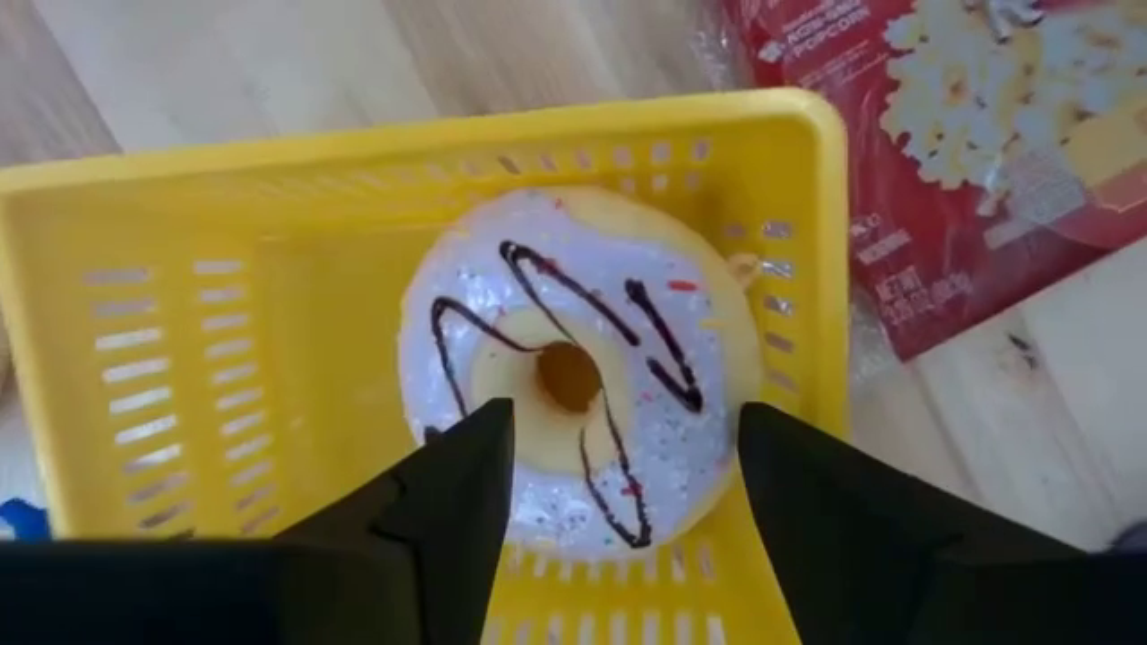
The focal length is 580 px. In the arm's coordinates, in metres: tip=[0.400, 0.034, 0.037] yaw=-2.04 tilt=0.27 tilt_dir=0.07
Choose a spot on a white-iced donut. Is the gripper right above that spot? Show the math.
White-iced donut: at (583, 387)
Going straight down, the gripper lands at: (631, 419)
Gap right in the picture: about -0.012 m
Gap up in the picture: about 0.002 m
Picture right, in the arm's axes = (cos(yaw), sin(yaw)) = (cos(-2.04), sin(-2.04)) = (-0.452, -0.892)
Picture up, in the arm's axes = (-sin(yaw), cos(yaw)) = (0.892, -0.452)
Move = gap right * picture right + gap up * picture up = -0.012 * (-0.452, -0.892) + 0.002 * (0.892, -0.452) = (0.007, 0.010) m
Target = tip + move = (0.400, 0.034) + (0.007, 0.010) = (0.407, 0.044) m
Length of the move = sqrt(0.007^2 + 0.010^2) = 0.012 m
Lined up (within 0.02 m)? 0.012 < 0.02, so yes
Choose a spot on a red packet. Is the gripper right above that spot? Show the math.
Red packet: at (948, 124)
Going straight down, the gripper lands at: (631, 419)
Gap right in the picture: about 0.066 m
Gap up in the picture: about 0.059 m
Picture right, in the arm's axes = (cos(yaw), sin(yaw)) = (cos(-2.04), sin(-2.04)) = (-0.452, -0.892)
Picture up, in the arm's axes = (-sin(yaw), cos(yaw)) = (0.892, -0.452)
Move = gap right * picture right + gap up * picture up = 0.066 * (-0.452, -0.892) + 0.059 * (0.892, -0.452) = (0.023, -0.086) m
Target = tip + move = (0.400, 0.034) + (0.023, -0.086) = (0.423, -0.052) m
Length of the move = sqrt(0.023^2 + (-0.086)^2) = 0.089 m
Lined up (within 0.02 m)? 0.089 >= 0.02, so no
